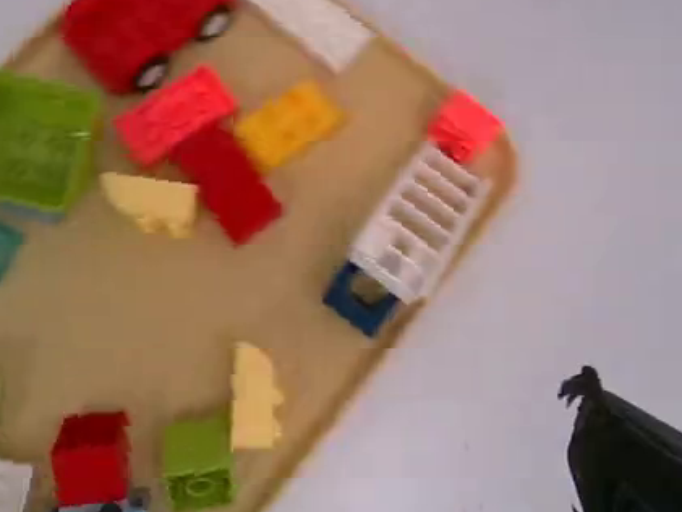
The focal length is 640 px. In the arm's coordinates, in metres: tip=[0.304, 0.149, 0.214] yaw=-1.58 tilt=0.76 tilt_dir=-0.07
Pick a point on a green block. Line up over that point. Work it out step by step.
Green block: pixel (198, 444)
Where the gripper would land: (239, 408)
Error right in the image ≈ -0.019 m
Error up in the image ≈ -0.016 m
Image right, in the arm's axes = (cos(yaw), sin(yaw)) = (cos(-1.58), sin(-1.58)) = (-0.009, -1.000)
Image up, in the arm's axes = (-sin(yaw), cos(yaw)) = (1.000, -0.009)
Move = error right × image right + error up × image up = -0.019 × (-0.009, -1.000) + (-0.016) × (1.000, -0.009) = (-0.016, 0.019) m
Goal = tip + move = (0.304, 0.149) + (-0.016, 0.019) = (0.288, 0.168) m
Distance to move = √((-0.016)² + 0.019²) = 0.025 m
Already lined up (within 0.02 m)? 0.025 ≥ 0.02, so no
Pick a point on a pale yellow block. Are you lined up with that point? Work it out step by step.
Pale yellow block: pixel (161, 204)
Where the gripper would land: (239, 408)
Error right in the image ≈ -0.039 m
Error up in the image ≈ 0.099 m
Image right, in the arm's axes = (cos(yaw), sin(yaw)) = (cos(-1.58), sin(-1.58)) = (-0.009, -1.000)
Image up, in the arm's axes = (-sin(yaw), cos(yaw)) = (1.000, -0.009)
Move = error right × image right + error up × image up = -0.039 × (-0.009, -1.000) + 0.099 × (1.000, -0.009) = (0.099, 0.038) m
Goal = tip + move = (0.304, 0.149) + (0.099, 0.038) = (0.403, 0.187) m
Distance to move = √(0.099² + 0.038²) = 0.106 m
Lined up (within 0.02 m)? 0.106 ≥ 0.02, so no
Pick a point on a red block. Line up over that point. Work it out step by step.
Red block: pixel (211, 159)
Where the gripper would land: (239, 408)
Error right in the image ≈ -0.014 m
Error up in the image ≈ 0.128 m
Image right, in the arm's axes = (cos(yaw), sin(yaw)) = (cos(-1.58), sin(-1.58)) = (-0.009, -1.000)
Image up, in the arm's axes = (-sin(yaw), cos(yaw)) = (1.000, -0.009)
Move = error right × image right + error up × image up = -0.014 × (-0.009, -1.000) + 0.128 × (1.000, -0.009) = (0.128, 0.013) m
Goal = tip + move = (0.304, 0.149) + (0.128, 0.013) = (0.432, 0.162) m
Distance to move = √(0.128² + 0.013²) = 0.129 m
Already lined up (within 0.02 m)? 0.129 ≥ 0.02, so no
